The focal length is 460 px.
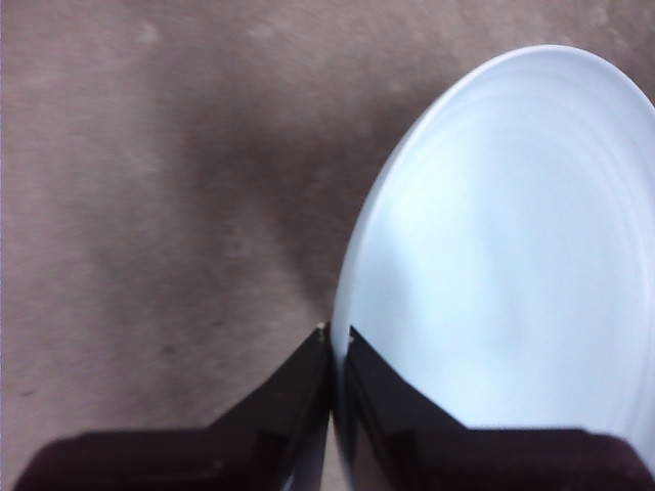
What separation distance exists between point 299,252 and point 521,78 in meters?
0.154

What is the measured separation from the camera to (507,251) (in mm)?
183

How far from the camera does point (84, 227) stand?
27.3cm

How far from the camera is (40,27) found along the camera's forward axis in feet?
0.988

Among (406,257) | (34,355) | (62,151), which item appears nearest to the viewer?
(406,257)

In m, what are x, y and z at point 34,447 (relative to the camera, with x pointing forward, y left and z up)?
(0.244, 0.158, -0.106)

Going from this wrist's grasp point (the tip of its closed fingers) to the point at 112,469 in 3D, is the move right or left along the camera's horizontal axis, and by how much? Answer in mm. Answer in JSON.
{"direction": "left", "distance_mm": 26}

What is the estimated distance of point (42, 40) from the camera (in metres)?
0.299

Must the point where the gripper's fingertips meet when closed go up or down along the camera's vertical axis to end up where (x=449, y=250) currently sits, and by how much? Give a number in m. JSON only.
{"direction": "up", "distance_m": 0.028}

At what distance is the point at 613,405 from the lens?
0.211 meters

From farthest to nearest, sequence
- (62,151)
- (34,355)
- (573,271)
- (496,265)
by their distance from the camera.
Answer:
(62,151) > (34,355) > (573,271) > (496,265)

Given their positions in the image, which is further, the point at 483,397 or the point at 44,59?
the point at 44,59

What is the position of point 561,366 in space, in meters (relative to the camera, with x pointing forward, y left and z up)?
(0.199, -0.096, -0.051)

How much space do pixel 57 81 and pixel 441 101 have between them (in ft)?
0.834

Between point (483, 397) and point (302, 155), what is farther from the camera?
point (302, 155)

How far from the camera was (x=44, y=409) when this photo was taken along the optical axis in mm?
249

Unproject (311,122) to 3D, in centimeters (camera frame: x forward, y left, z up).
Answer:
(30.1, 1.5, 8.0)

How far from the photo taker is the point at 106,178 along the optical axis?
281 millimetres

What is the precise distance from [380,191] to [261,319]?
0.155 meters

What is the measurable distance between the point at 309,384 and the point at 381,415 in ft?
0.061

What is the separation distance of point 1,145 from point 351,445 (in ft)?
0.947

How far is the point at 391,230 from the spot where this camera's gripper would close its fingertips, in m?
0.050

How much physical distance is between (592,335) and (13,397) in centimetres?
29.3

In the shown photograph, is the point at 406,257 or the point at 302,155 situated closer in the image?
the point at 406,257

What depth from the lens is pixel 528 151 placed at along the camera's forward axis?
0.186 metres

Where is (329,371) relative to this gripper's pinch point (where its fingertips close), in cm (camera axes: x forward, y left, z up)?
(-1.0, 0.3, -0.1)

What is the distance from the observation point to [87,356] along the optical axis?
10.11 inches
